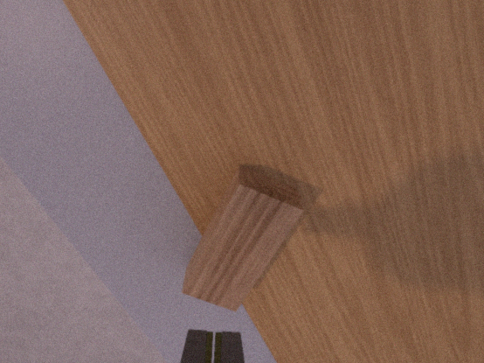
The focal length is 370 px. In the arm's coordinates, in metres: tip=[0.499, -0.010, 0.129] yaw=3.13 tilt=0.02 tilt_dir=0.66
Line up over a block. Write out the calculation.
Block: at (241, 238)
Spot straight below the gripper: (221, 238)
Gap right in the picture: about 0.010 m
Gap up in the picture: about 0.000 m
Picture right, in the arm's axes = (cos(yaw), sin(yaw)) = (cos(3.13), sin(3.13)) = (-1.000, 0.012)
Picture up, in the arm's axes = (-sin(yaw), cos(yaw)) = (-0.012, -1.000)
Move = gap right * picture right + gap up * picture up = 0.010 * (-1.000, 0.012) + 0.000 * (-0.012, -1.000) = (-0.010, 0.000) m
New position = tip + move = (0.499, -0.010) + (-0.010, 0.000) = (0.489, -0.010) m
Length of the move = sqrt((-0.010)^2 + 0.000^2) = 0.010 m
Lined up already (within 0.02 m)? 0.010 < 0.02, so yes
